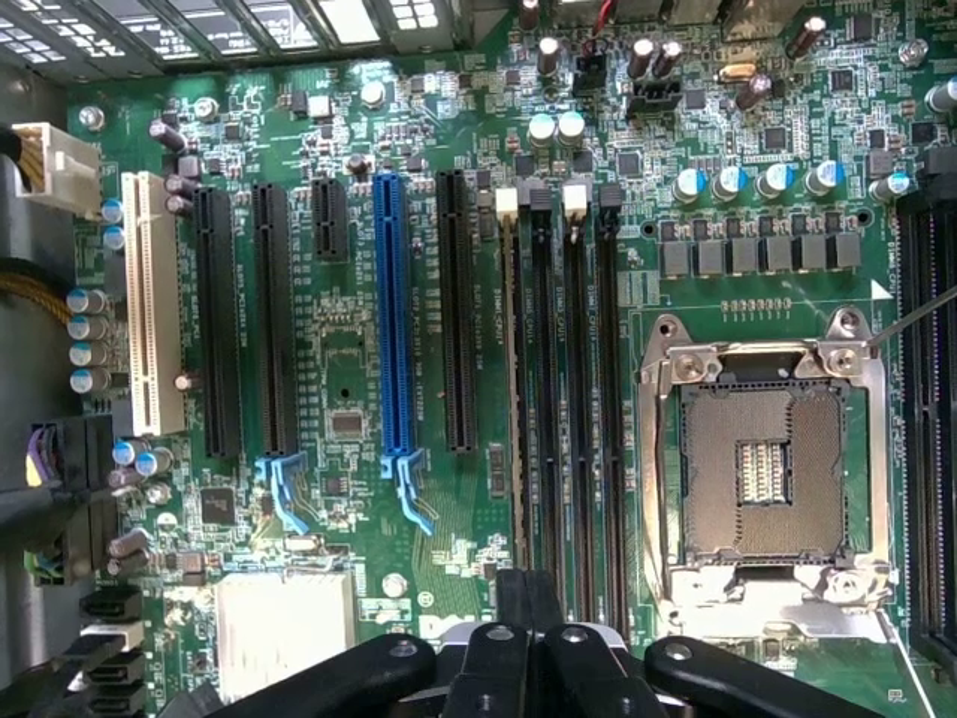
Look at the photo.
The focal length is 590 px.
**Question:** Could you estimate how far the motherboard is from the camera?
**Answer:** 19.0 cm

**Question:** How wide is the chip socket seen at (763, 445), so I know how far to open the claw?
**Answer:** 4.9 cm

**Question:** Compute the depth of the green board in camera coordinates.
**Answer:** 19.4 cm

